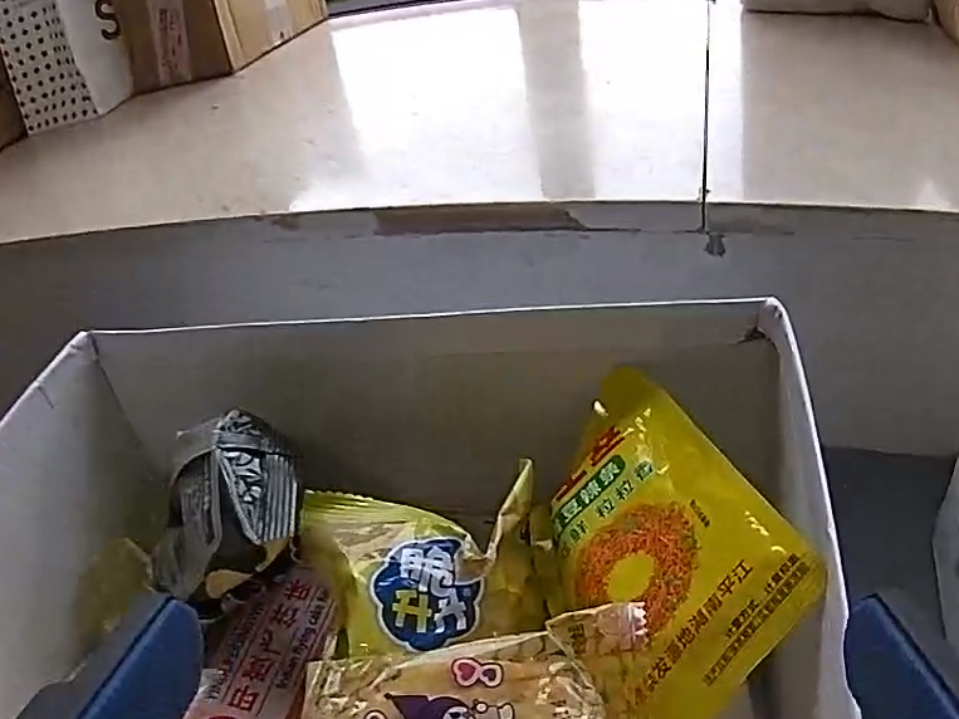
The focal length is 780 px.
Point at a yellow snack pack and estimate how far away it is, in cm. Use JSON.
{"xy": [688, 576], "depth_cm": 19.8}
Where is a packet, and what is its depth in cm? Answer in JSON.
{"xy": [415, 587], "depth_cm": 22.5}
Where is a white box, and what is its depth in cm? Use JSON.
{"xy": [429, 411], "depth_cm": 29.5}
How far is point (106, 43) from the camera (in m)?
0.628
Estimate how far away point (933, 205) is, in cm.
27.4
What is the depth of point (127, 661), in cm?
8.8
